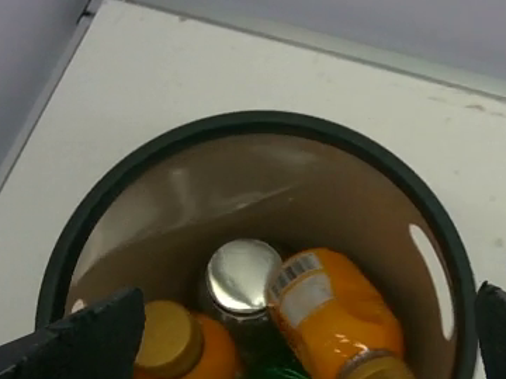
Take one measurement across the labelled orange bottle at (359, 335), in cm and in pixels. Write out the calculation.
Actual span ≈ 5.8 cm
Edges: (306, 371), (392, 315)
Span in the image = √((392 - 306)² + (371 - 315)²) = 103 px
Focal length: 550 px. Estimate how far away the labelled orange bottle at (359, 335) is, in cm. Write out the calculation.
Distance = focal length × actual span / span in the image = 550 × 5.8 / 103 = 31.0 cm
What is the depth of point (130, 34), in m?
0.584
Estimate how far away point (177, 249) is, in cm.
32.1
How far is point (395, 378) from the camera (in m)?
0.273
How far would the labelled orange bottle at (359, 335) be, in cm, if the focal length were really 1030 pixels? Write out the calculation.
Distance = focal length × actual span / span in the image = 1030 × 5.8 / 103 = 58.0 cm
